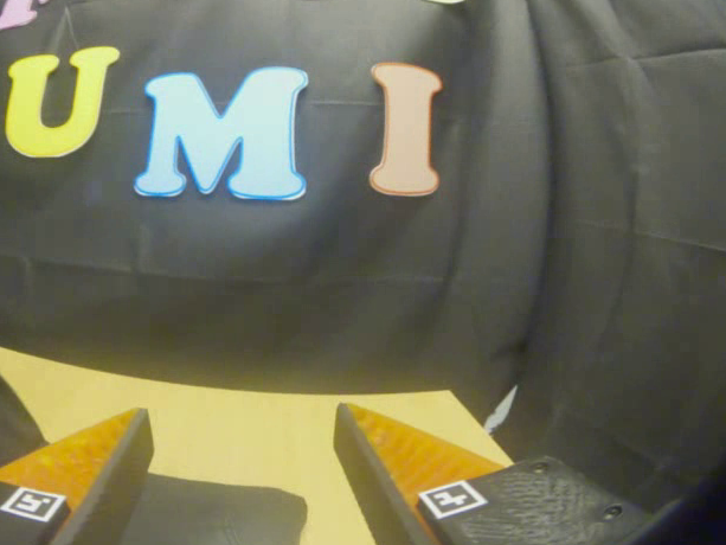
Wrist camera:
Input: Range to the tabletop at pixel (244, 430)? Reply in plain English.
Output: Along the camera's viewing axis, the tabletop at pixel (244, 430) is 22.1in out.
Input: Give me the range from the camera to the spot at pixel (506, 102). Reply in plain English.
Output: The depth of the spot at pixel (506, 102) is 34.0in.
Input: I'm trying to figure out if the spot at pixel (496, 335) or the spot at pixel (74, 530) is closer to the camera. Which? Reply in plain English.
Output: In the depth comparison of the spot at pixel (496, 335) and the spot at pixel (74, 530), the closer one is the spot at pixel (74, 530).
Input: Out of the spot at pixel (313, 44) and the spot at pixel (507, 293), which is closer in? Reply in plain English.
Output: Of the spot at pixel (313, 44) and the spot at pixel (507, 293), the one in front from the camera's view is the spot at pixel (313, 44).
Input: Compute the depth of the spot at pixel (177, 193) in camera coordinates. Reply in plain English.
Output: The z-distance from the camera to the spot at pixel (177, 193) is 29.1in.
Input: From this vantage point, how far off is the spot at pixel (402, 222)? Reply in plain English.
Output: The estimated depth of the spot at pixel (402, 222) from the camera is 34.3in.
